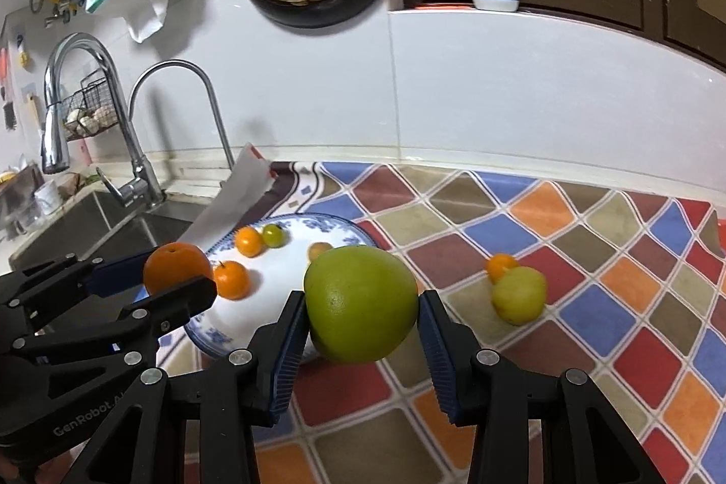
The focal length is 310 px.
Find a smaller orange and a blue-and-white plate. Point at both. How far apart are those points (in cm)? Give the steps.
Smaller orange: pixel (247, 239), depth ≈ 33.8 cm
Blue-and-white plate: pixel (225, 328), depth ≈ 25.8 cm
Difference in the image plane ≈ 7.8 cm
Depth difference = 33.8 − 25.8 = 8.0 cm
Total distance = √(difference in the image plane² + depth difference²) = √(7.8² + 8.0²) = 11.2 cm
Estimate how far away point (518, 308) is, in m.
0.217
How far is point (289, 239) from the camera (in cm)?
36.7
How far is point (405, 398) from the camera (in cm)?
19.8
